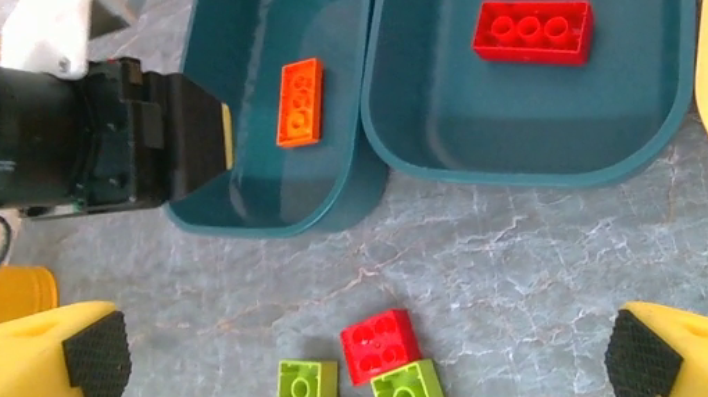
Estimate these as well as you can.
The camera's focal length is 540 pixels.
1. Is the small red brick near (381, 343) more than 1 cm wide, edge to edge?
yes
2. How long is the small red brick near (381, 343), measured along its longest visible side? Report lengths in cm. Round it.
Somewhere around 4 cm.
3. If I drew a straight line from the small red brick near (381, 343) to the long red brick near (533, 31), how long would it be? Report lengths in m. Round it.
Approximately 0.20 m.
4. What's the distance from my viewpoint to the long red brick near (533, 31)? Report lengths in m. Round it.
0.32 m or so.
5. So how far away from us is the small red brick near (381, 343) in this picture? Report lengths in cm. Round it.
It's 31 cm away.
